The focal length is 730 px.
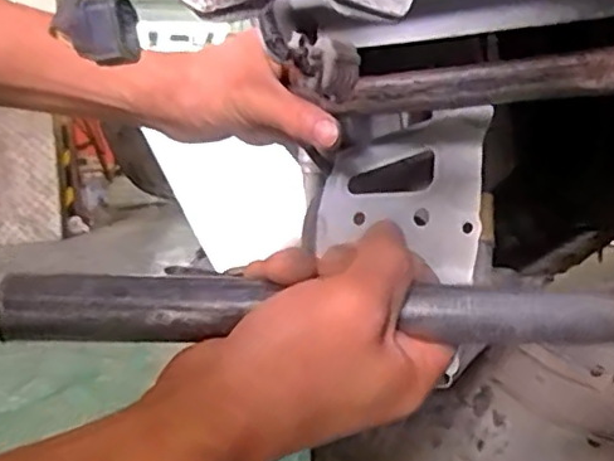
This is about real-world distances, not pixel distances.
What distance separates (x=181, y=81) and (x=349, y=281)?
0.23 m

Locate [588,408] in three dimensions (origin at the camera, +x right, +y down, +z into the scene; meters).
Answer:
(0.233, 0.148, 0.591)

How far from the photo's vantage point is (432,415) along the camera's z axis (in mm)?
584

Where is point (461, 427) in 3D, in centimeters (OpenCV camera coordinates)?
(12.2, 15.6, 57.5)

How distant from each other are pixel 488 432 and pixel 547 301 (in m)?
0.29

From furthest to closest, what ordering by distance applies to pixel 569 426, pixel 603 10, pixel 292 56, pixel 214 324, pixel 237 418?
pixel 569 426
pixel 603 10
pixel 292 56
pixel 214 324
pixel 237 418

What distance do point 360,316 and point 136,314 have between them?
88 millimetres

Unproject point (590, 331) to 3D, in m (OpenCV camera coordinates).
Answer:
(0.129, 0.046, 0.324)

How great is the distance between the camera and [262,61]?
0.46m

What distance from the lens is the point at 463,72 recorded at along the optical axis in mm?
386

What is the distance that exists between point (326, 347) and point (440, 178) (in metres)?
0.22

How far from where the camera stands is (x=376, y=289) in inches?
10.99

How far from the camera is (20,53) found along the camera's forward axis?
44.4 cm

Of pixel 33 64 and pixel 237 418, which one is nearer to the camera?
pixel 237 418

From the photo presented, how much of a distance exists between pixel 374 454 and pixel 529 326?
30.0 centimetres

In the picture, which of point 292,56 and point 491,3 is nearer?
point 292,56

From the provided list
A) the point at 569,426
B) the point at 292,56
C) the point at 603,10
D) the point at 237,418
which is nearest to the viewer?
the point at 237,418

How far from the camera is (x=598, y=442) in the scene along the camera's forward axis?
566mm

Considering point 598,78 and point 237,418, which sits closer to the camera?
point 237,418

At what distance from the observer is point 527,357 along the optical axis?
0.61 metres

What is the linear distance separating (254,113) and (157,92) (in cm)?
6.1

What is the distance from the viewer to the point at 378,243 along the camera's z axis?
0.30m

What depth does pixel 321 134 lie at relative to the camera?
44.6 centimetres
